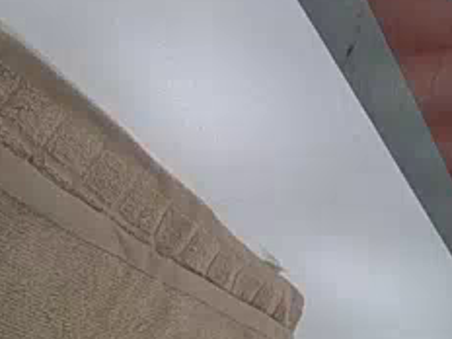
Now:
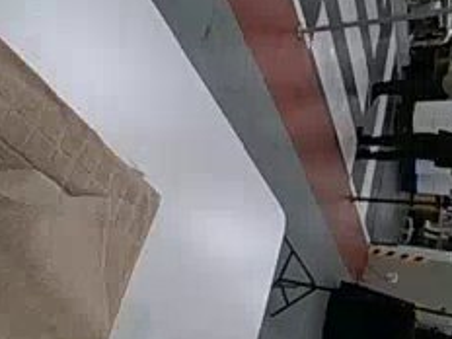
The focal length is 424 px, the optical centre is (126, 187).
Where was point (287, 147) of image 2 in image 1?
[447, 185]
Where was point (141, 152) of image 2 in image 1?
[279, 232]
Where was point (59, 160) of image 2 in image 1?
[152, 259]
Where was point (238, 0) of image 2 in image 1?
[389, 15]
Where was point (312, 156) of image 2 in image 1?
out of view
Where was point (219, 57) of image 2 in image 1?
[362, 81]
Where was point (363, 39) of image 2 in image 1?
out of view
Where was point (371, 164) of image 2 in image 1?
out of view
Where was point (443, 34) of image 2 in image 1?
out of view
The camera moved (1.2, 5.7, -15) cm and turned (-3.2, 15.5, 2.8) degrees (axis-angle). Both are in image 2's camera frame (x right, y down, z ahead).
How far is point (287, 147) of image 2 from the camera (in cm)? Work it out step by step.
Match in image 1: (447, 185)
Lens distortion: small
Without the rotation = (447, 185) rotated by (3.2, -15.5, -2.8) degrees = (294, 152)
Parallax in x = 294 − 287 = 7 px, too small to triangulate
Depth by eye ≈ 330.7 cm
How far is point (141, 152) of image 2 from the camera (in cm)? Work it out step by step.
Match in image 1: (279, 232)
Lens distortion: small
Without the rotation = (279, 232) rotated by (3.2, -15.5, -2.8) degrees = (159, 202)
Parallax in y = 202 − 152 = 50 px
Pixels from centre = 202 − 187 = 15 px
Depth = (focal length × move down − pixels from centre × move ahead) ÷ parallax = (424 × 5.7 − 15 × (-15)) ÷ 50 = (2416.8 − (-225)) ÷ 50 = 2641.8 ÷ 50 = 52.8 cm
